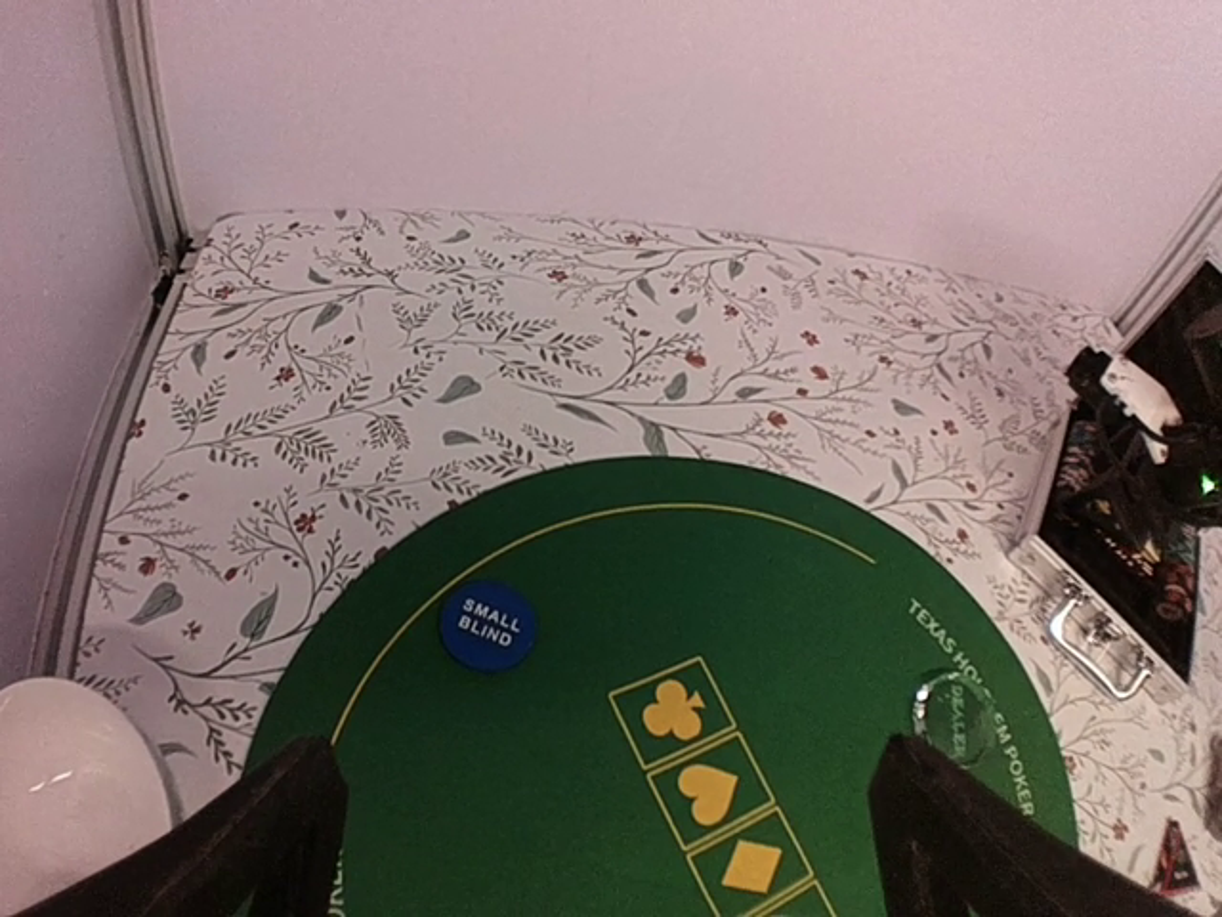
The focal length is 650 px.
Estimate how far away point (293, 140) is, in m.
0.438
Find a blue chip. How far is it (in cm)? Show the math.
Position in the image: (489, 625)
Opposite edges: (442, 626), (535, 626)
Size in pixels = 535 - 442 = 93 px
True size ≈ 4.7 cm
Depth = focal length × true size / size in pixels = 650 × 4.7 / 93 = 32.8 cm
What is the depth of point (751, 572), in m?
0.370
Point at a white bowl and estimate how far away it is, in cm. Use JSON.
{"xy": [83, 791], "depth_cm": 20.2}
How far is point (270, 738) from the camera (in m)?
0.259
